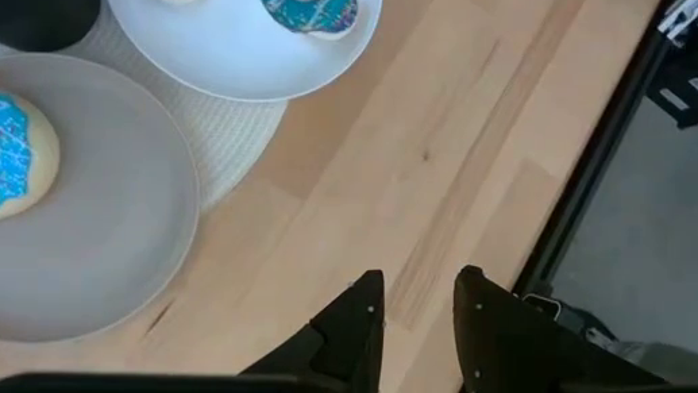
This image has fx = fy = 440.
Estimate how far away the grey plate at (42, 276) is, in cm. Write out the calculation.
Actual size ≈ 18.4 cm
Edge pixels: (64, 57), (64, 338)
Size in the image = 338 - 57 = 281 px
Distance = focal length × actual size / size in the image = 440 × 18.4 / 281 = 28.8 cm
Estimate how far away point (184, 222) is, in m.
0.307
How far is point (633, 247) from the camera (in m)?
1.414
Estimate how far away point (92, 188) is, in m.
0.299
